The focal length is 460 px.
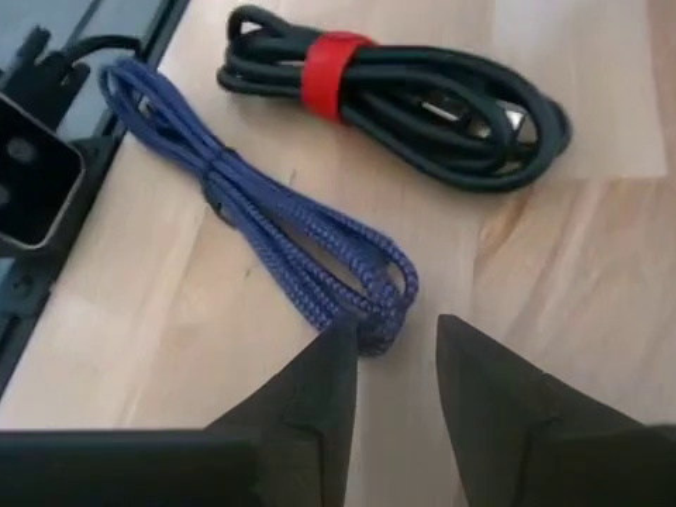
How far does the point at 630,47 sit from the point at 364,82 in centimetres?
8.0

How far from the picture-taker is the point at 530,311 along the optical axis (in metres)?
0.11

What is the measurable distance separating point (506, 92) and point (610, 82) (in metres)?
0.04

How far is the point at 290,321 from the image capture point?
0.13 meters

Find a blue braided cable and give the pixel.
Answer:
(262, 224)

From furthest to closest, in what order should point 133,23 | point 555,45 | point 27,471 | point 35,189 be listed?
point 133,23
point 35,189
point 555,45
point 27,471

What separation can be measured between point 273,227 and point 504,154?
0.07 meters

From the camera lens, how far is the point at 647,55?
127mm

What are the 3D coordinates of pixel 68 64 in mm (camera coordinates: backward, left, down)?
(-189, 109, -77)

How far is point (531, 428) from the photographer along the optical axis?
6.0 cm

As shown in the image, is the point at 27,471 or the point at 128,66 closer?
the point at 27,471

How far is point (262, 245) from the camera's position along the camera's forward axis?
0.450 feet

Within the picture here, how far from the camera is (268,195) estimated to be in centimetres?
14.1

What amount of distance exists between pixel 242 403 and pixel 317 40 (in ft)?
0.37

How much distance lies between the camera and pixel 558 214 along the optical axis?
0.380 ft

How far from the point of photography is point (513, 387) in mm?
68

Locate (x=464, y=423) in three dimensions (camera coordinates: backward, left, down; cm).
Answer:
(-8.4, -2.4, 3.2)

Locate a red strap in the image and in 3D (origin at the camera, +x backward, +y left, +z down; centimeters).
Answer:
[330, 71], at (-13.4, 0.2, -5.3)

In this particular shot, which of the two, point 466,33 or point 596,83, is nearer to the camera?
point 596,83
